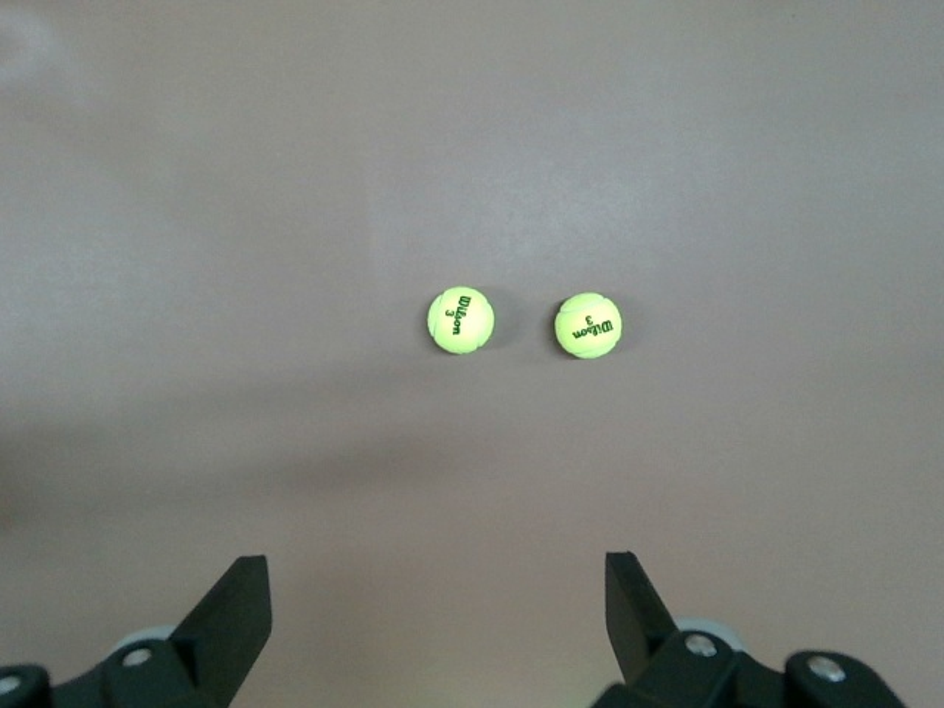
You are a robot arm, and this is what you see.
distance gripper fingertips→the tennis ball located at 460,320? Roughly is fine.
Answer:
That's about 16 inches.
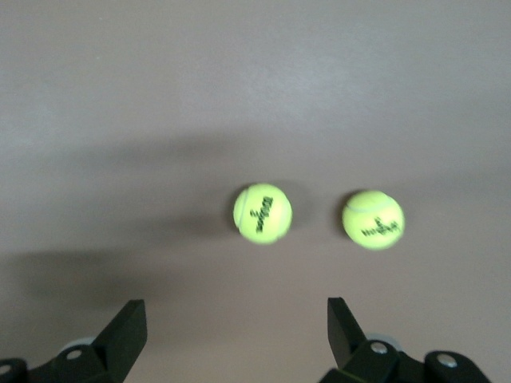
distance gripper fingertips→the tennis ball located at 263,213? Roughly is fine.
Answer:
That's about 7 inches.
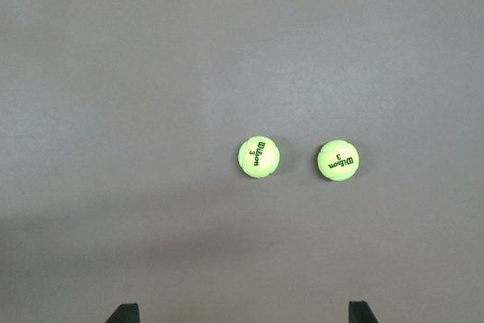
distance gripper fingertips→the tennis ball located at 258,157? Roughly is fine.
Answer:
That's about 16 inches.
